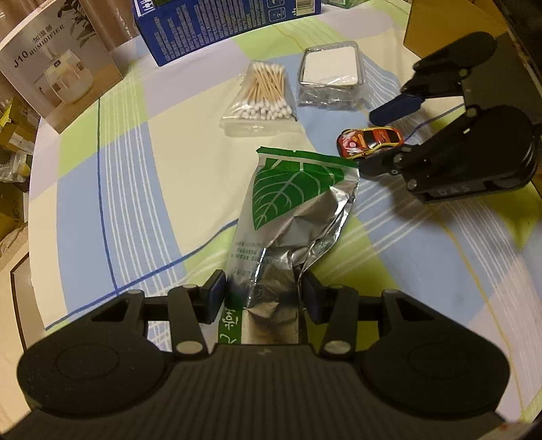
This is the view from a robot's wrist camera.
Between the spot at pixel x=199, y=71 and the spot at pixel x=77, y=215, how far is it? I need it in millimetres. 230 millimetres.
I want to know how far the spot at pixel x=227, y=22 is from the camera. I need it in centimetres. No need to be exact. 28 centimetres.
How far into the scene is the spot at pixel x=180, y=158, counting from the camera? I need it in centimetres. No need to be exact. 23 centimetres.
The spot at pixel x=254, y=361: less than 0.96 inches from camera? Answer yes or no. No.
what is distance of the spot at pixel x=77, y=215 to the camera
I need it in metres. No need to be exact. 0.22 metres.
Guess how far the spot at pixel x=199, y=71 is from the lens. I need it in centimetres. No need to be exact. 28 centimetres.
